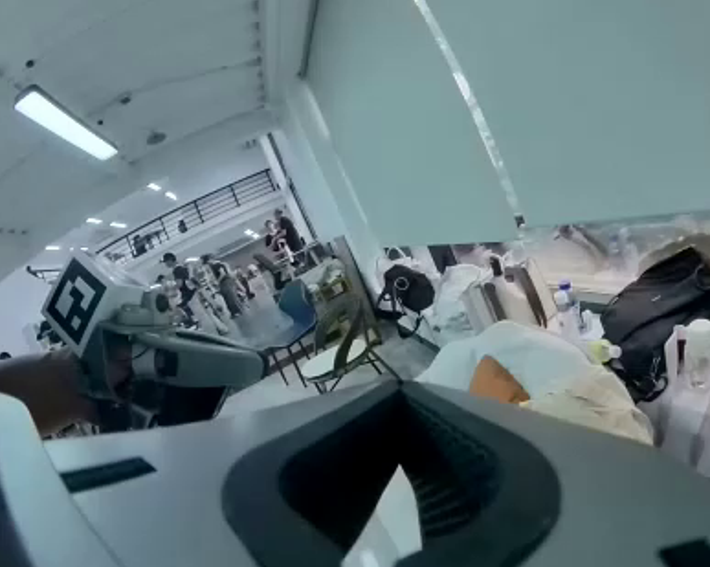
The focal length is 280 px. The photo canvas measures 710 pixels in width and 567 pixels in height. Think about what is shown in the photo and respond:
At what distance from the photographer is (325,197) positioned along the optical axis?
8.768ft

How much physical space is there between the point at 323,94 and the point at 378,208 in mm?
1083

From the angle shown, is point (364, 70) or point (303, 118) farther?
point (303, 118)

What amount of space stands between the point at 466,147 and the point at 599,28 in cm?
63.4

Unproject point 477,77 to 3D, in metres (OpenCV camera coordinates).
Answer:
(0.387, -0.679, 0.711)

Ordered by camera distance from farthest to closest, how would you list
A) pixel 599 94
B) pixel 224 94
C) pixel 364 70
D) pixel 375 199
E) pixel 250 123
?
pixel 250 123
pixel 224 94
pixel 375 199
pixel 364 70
pixel 599 94

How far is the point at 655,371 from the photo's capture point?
43.2 cm

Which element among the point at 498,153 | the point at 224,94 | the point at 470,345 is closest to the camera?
the point at 498,153

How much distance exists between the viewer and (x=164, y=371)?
200mm

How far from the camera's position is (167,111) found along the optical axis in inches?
89.66

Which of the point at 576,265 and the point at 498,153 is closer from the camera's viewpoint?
the point at 498,153

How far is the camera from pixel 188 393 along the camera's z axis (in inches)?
8.58

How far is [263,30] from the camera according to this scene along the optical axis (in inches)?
66.11

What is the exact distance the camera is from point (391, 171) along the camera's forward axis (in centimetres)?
161.9

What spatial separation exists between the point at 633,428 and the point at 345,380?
1.907 metres

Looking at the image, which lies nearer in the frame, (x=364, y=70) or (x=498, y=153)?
(x=498, y=153)

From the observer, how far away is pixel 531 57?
1.677 feet

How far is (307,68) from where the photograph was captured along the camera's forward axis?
6.851 ft

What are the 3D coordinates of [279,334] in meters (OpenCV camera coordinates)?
(-0.698, 0.477, 2.606)

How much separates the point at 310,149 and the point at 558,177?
2.203 meters

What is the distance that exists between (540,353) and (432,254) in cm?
114.1

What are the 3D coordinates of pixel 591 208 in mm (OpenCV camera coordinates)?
(653, -198, 584)

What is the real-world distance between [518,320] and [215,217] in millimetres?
5264
